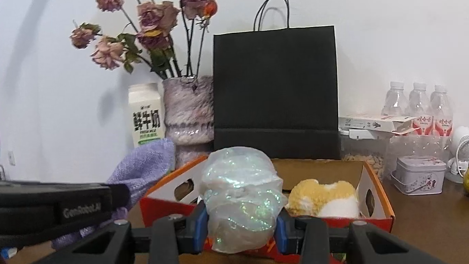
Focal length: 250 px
A person stands in front of the camera, facing it. Which of their hands, left or right, is nearer to the yellow-and-white plush toy? Left.
Hit the yellow-and-white plush toy sideways toward the nearest side edge of the frame. Which way is that, left or right? Right.
